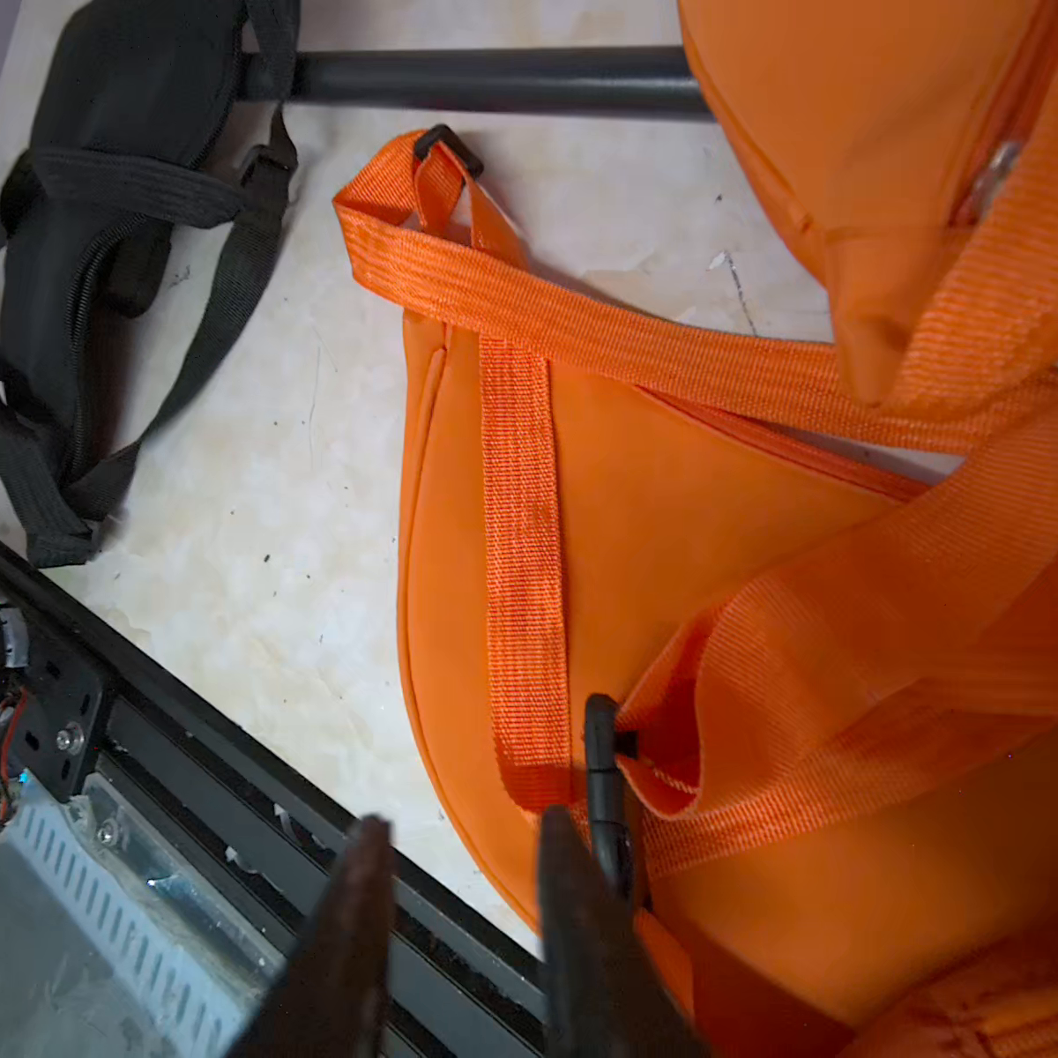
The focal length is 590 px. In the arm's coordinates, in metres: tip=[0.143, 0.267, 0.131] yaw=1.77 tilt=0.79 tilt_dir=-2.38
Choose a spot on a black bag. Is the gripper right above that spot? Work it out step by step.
Black bag: pixel (107, 182)
Going straight down, the gripper lands at: (468, 846)
Gap right in the image ≈ -0.229 m
Gap up in the image ≈ 0.230 m
Image right, in the arm's axes = (cos(yaw), sin(yaw)) = (cos(1.77), sin(1.77)) = (-0.198, 0.980)
Image up, in the arm's axes = (-sin(yaw), cos(yaw)) = (-0.980, -0.198)
Move = gap right × image right + gap up × image up = -0.229 × (-0.198, 0.980) + 0.230 × (-0.980, -0.198) = (-0.180, -0.270) m
New position = tip + move = (0.143, 0.267) + (-0.180, -0.270) = (-0.037, -0.003) m
Length of the move = √((-0.180)² + (-0.270)²) = 0.324 m
Lined up (within 0.02 m)? 0.324 ≥ 0.02, so no
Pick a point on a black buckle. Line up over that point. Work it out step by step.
Black buckle: pixel (442, 134)
Going straight down, the gripper lands at: (468, 846)
Gap right in the image ≈ -0.059 m
Gap up in the image ≈ 0.212 m
Image right, in the arm's axes = (cos(yaw), sin(yaw)) = (cos(1.77), sin(1.77)) = (-0.198, 0.980)
Image up, in the arm's axes = (-sin(yaw), cos(yaw)) = (-0.980, -0.198)
Move = gap right × image right + gap up × image up = -0.059 × (-0.198, 0.980) + 0.212 × (-0.980, -0.198) = (-0.196, -0.100) m
New position = tip + move = (0.143, 0.267) + (-0.196, -0.100) = (-0.053, 0.167) m
Length of the move = √((-0.196)² + (-0.100)²) = 0.220 m
Lined up before moving (within 0.02 m)? 0.220 ≥ 0.02, so no
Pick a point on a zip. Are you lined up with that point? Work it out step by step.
Zip: pixel (1006, 119)
Going straight down, the gripper lands at: (468, 846)
Gap right in the image ≈ 0.086 m
Gap up in the image ≈ 0.110 m
Image right, in the arm's axes = (cos(yaw), sin(yaw)) = (cos(1.77), sin(1.77)) = (-0.198, 0.980)
Image up, in the arm's axes = (-sin(yaw), cos(yaw)) = (-0.980, -0.198)
Move = gap right × image right + gap up × image up = 0.086 × (-0.198, 0.980) + 0.110 × (-0.980, -0.198) = (-0.125, 0.062) m
New position = tip + move = (0.143, 0.267) + (-0.125, 0.062) = (0.018, 0.329) m
Length of the move = √((-0.125)² + 0.062²) = 0.140 m
Lined up (within 0.02 m)? 0.140 ≥ 0.02, so no
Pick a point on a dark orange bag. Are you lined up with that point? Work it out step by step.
Dark orange bag: pixel (964, 714)
Going straight down, the gripper lands at: (468, 846)
Gap right in the image ≈ 0.085 m
Gap up in the image ≈ 0.012 m
Image right, in the arm's axes = (cos(yaw), sin(yaw)) = (cos(1.77), sin(1.77)) = (-0.198, 0.980)
Image up, in the arm's axes = (-sin(yaw), cos(yaw)) = (-0.980, -0.198)
Move = gap right × image right + gap up × image up = 0.085 × (-0.198, 0.980) + 0.012 × (-0.980, -0.198) = (-0.029, 0.081) m
New position = tip + move = (0.143, 0.267) + (-0.029, 0.081) = (0.114, 0.348) m
Length of the move = √((-0.029)² + 0.081²) = 0.086 m
Lined up (within 0.02 m)? 0.086 ≥ 0.02, so no
